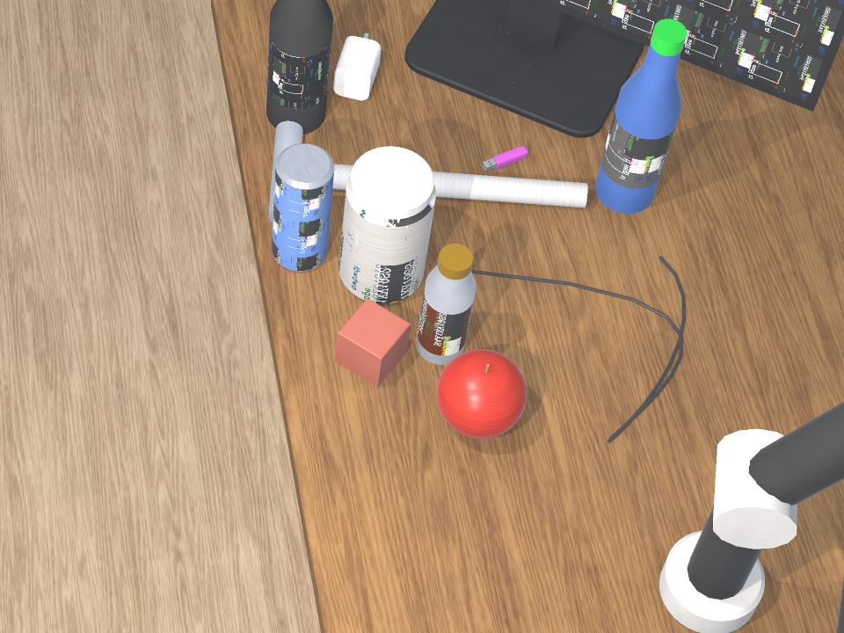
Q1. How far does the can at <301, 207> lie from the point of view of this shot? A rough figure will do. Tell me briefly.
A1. That's 1.7m.

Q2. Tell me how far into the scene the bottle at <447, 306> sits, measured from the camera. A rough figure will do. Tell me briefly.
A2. Roughly 1.7m.

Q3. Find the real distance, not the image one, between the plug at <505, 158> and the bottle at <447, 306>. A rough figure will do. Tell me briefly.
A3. That's roughly 0.3m.

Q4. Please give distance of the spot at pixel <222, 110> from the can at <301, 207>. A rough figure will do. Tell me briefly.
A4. Roughly 1.1m.

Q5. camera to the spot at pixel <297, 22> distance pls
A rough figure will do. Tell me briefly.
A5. Roughly 1.8m.

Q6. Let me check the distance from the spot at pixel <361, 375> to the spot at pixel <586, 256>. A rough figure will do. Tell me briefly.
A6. Looks like 0.3m.

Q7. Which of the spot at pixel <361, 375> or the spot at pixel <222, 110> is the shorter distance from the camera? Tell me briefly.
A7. Should be the spot at pixel <361, 375>.

